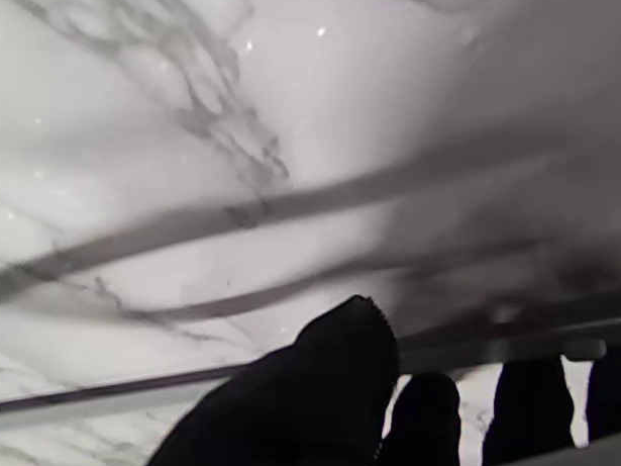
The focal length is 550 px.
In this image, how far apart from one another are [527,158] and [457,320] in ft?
0.201

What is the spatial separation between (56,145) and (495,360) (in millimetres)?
125

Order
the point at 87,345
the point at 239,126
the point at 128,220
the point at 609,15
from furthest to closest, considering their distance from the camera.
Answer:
the point at 87,345
the point at 128,220
the point at 239,126
the point at 609,15

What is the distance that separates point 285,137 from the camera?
0.109m

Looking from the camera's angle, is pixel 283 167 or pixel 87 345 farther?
pixel 87 345

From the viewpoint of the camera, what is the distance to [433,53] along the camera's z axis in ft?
0.300

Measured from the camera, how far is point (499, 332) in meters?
0.152

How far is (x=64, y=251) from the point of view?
14.5 cm

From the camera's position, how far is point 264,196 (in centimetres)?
12.3

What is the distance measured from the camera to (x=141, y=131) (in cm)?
11.3

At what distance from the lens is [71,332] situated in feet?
0.574

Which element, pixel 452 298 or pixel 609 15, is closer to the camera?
pixel 609 15

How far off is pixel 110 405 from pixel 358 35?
0.572 feet

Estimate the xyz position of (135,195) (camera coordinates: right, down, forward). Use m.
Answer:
(-0.037, -0.008, 0.127)

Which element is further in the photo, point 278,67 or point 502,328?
point 502,328

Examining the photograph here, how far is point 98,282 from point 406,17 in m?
0.107

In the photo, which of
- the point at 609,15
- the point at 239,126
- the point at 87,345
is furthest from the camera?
the point at 87,345

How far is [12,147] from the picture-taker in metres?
0.120

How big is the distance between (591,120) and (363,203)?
1.94 inches

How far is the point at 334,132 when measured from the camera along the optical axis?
10.7 centimetres

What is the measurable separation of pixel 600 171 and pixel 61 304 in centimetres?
14.4

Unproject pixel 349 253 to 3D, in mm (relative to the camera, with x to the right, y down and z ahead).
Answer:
(10, 5, 134)

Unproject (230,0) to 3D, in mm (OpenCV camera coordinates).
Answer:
(-12, -36, 89)
